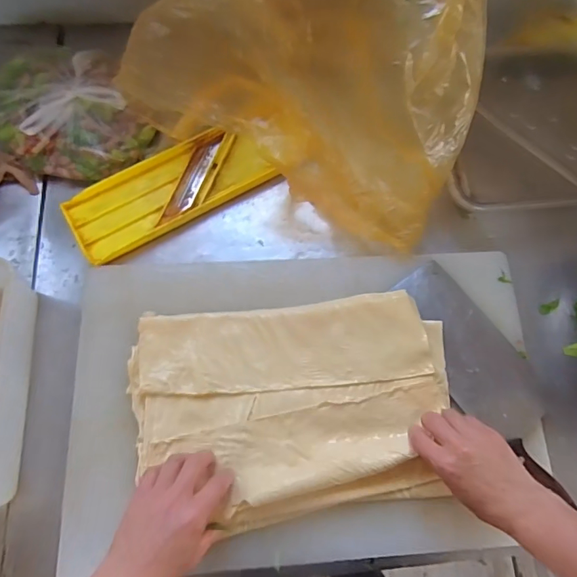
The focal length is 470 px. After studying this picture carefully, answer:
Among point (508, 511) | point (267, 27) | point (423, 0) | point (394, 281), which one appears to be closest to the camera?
point (508, 511)

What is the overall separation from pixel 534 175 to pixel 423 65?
287 millimetres

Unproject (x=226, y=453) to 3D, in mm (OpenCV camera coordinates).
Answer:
(-67, 181, 531)

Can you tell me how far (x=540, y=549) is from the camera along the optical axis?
1.329 ft

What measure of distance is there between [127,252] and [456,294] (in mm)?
427

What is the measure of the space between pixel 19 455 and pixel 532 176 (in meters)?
0.76

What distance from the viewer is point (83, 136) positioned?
0.64 m

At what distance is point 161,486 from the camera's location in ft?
1.55

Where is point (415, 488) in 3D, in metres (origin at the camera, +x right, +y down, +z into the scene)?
(0.141, 0.221, 0.525)

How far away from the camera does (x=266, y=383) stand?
55.3 cm

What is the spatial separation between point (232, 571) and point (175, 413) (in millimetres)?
174

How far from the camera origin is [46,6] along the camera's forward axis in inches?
27.42

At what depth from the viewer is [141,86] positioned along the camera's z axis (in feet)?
1.95

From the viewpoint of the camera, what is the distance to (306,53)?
22.01 inches

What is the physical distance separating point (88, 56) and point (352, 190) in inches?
15.82

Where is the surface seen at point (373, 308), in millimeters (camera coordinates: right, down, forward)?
(104, 24, 568)

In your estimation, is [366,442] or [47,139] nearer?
[366,442]

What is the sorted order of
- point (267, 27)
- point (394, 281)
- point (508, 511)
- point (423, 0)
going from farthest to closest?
point (394, 281), point (267, 27), point (423, 0), point (508, 511)

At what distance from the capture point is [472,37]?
0.51m

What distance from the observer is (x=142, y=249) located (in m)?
0.63

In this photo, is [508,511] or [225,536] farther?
[225,536]

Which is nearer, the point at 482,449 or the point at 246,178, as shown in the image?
the point at 482,449

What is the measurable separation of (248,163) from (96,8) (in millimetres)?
357
